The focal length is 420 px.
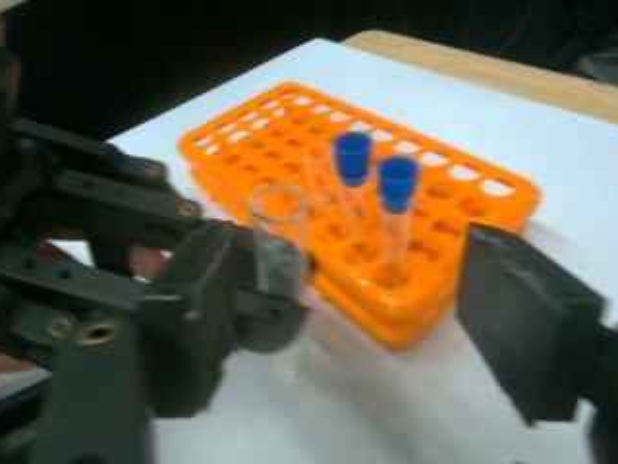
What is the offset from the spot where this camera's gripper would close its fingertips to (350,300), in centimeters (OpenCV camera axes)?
(1.4, 3.1, 11.5)

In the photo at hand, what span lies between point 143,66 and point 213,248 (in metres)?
1.032

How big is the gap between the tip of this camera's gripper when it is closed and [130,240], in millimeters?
80

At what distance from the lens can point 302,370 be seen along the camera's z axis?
0.233 meters

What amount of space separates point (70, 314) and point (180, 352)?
5.4 centimetres

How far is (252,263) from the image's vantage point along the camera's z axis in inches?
5.43

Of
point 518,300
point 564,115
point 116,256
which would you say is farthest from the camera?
point 564,115

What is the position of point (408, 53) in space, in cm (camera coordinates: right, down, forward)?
(12.7, -22.9, 53.6)

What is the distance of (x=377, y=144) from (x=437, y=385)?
159 mm

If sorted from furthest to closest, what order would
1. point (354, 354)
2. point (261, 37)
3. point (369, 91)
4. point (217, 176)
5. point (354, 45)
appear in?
point (261, 37) → point (354, 45) → point (369, 91) → point (217, 176) → point (354, 354)

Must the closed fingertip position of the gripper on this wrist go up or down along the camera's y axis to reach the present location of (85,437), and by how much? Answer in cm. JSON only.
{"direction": "down", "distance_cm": 1.9}

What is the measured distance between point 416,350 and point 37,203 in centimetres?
19.0

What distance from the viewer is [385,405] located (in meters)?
0.212

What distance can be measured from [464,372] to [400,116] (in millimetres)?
256

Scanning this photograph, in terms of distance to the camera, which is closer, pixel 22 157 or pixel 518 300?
pixel 518 300

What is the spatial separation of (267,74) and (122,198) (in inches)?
16.39

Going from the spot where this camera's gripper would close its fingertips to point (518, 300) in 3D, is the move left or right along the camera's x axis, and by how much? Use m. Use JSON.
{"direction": "right", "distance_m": 0.032}

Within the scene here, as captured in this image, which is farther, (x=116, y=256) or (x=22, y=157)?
(x=116, y=256)

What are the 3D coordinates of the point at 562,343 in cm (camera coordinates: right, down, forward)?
(4.3, 1.9, 7.1)

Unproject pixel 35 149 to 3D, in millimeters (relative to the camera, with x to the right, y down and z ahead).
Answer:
(-91, -27, 138)

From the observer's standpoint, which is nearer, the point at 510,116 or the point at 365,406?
the point at 365,406

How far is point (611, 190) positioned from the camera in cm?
29.0

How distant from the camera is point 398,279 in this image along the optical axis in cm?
20.6

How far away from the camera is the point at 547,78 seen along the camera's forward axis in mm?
442

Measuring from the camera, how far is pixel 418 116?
39.3cm

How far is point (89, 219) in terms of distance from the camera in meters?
0.143

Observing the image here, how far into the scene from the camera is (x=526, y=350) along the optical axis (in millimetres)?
79
